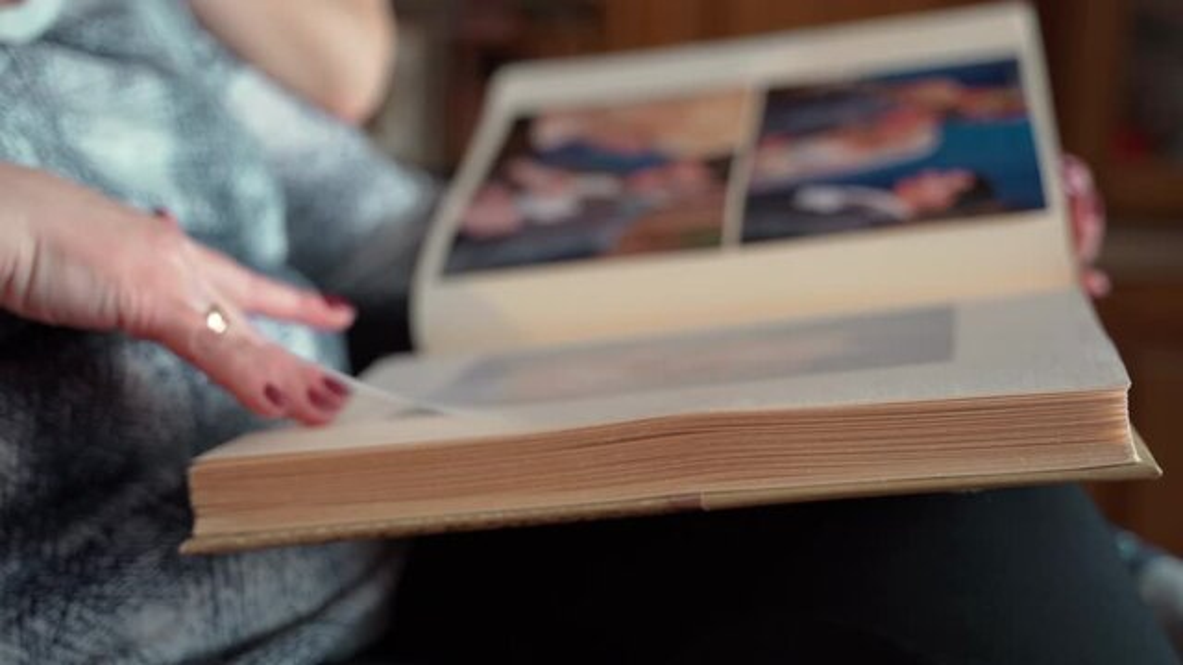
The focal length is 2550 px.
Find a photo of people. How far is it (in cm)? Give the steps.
Location: (891, 152)
Edge pixels: (751, 178), (1032, 130)
Apparent size = √((1032 - 751)² + (178 - 130)²) = 285 px
True size ≈ 12.0 cm
Depth = focal length · true size / apparent size = 2550 · 12.0 / 285 = 107.4 cm
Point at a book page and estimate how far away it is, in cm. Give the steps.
Location: (736, 372)
Edge pixels: (211, 453), (1106, 342)
Apparent size = √((1106 - 211)² + (453 - 342)²) = 902 px
True size ≈ 31.3 cm
Depth = focal length · true size / apparent size = 2550 · 31.3 / 902 = 88.5 cm
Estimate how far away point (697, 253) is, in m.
1.04
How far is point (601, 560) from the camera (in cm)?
94.0
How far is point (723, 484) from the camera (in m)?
0.80
